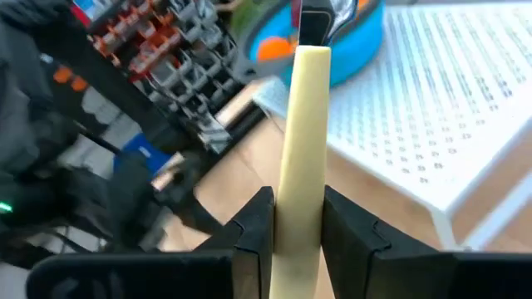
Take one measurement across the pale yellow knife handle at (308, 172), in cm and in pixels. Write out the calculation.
Actual span ≈ 1.5 cm
Opposite edges: (281, 171), (324, 174)
Span in pixels = √((324 - 281)² + (174 - 171)²) = 43 px
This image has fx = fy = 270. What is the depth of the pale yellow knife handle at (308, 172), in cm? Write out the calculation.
Distance = focal length · actual span / span in pixels = 270 · 1.5 / 43 = 9.4 cm
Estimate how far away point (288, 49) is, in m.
0.30
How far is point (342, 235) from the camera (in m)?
0.07
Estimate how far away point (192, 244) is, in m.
0.50
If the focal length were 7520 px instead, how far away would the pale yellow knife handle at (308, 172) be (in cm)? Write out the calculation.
Distance = focal length · actual span / span in pixels = 7520 · 1.5 / 43 = 262.3 cm
